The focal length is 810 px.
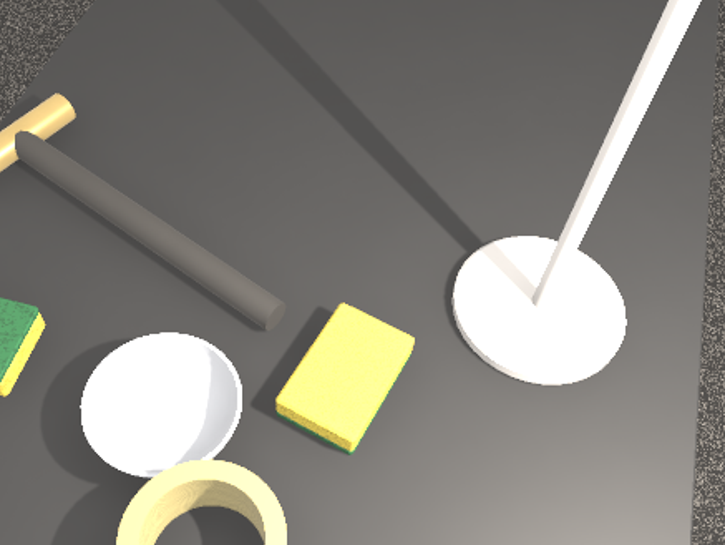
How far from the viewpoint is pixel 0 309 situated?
22.91 inches

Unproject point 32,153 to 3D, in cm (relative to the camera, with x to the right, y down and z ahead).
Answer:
(-28.1, -10.1, 67.7)

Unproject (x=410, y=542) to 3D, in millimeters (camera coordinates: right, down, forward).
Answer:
(32, 180, 534)

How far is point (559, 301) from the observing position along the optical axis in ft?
2.110

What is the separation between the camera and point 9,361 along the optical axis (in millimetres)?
559

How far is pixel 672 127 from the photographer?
0.793 meters

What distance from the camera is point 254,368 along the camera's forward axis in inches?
23.65

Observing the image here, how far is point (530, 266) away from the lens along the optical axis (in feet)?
2.169

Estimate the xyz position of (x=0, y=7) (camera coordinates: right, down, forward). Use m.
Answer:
(-0.808, -0.590, 1.785)

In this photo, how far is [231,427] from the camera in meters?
0.536

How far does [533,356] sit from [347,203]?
209mm

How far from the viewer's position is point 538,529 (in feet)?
1.795

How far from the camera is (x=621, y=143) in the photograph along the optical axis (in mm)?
493
